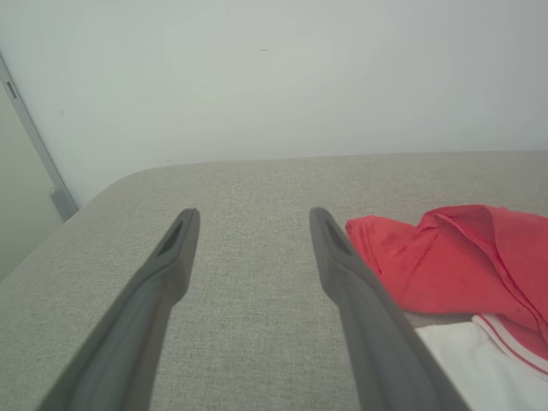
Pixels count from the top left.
1. Tell me the distance from the camera to the point at (3, 201).
Roughly 599 mm from the viewpoint.
2. Tell me the distance from the camera to the point at (157, 317).
Roughly 70 mm from the viewpoint.
3. Tell me the distance from the camera to the point at (481, 71).
Roughly 529 mm from the viewpoint.
4. Tell me the distance from the camera to the point at (72, 338).
Roughly 222 mm from the viewpoint.
5. Tell me the distance from the camera to the point at (531, 232).
Roughly 216 mm from the viewpoint.
6. Tell me the distance from the camera to the point at (96, 108).
Roughly 640 mm from the viewpoint.
7. Is it more than 200 mm from the camera to the point at (484, 163)? Return a boolean.
true
